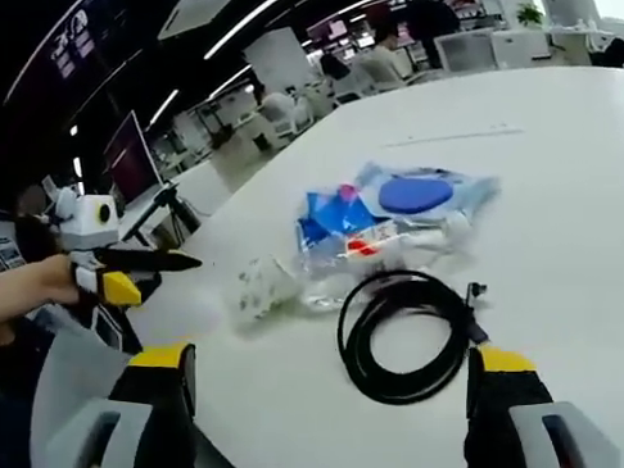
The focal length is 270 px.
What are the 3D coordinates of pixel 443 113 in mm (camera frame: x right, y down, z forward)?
(307, -286, 541)

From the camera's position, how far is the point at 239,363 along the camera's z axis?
0.874 feet

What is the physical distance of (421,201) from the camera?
31.0 cm

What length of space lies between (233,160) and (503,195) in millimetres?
5610

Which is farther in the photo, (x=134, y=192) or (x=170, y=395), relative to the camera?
(x=134, y=192)

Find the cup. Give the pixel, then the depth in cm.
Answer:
[254,292], 27.3 cm

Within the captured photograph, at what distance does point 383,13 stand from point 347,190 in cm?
326.6

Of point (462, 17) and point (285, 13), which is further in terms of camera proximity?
point (285, 13)

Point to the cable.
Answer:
[406, 335]

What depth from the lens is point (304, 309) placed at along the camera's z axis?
0.288 metres

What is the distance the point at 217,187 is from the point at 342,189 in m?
1.955

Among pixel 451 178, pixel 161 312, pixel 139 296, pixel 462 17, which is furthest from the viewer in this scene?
pixel 462 17

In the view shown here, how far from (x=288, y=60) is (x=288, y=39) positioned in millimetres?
511

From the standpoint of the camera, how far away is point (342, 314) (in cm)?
21.8

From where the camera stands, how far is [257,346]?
0.904 feet

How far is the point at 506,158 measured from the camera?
0.309 metres

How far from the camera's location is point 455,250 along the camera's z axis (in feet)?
0.810

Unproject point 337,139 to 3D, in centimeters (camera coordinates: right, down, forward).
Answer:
(6.9, -27.0, 73.5)

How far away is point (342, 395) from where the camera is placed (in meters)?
0.189
